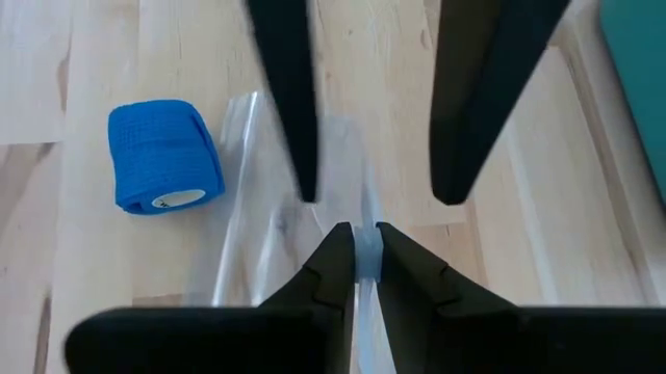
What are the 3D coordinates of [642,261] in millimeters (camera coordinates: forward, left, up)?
(242, -225, -55)

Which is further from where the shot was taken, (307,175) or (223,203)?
(223,203)

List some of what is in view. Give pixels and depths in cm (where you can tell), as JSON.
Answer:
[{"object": "bandage", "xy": [164, 156], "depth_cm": 17.3}, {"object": "clear wrapper", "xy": [358, 255]}]

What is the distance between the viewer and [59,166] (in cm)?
21.2

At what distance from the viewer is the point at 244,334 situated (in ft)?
0.111

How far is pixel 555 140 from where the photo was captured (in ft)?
0.845

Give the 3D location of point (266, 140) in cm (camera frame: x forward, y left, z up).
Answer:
(23.2, 4.5, 3.1)

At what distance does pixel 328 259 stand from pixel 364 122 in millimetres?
179

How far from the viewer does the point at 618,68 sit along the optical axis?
0.886ft

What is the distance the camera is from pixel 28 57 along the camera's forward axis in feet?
0.744

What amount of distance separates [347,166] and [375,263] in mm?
145

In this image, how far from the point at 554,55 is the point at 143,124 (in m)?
0.310

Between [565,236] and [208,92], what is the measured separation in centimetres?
27.4

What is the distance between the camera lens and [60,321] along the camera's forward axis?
0.630 feet

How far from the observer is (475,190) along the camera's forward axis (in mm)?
241

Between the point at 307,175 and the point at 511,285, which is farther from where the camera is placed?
the point at 511,285

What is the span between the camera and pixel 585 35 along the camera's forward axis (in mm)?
285

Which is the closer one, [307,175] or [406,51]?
[307,175]
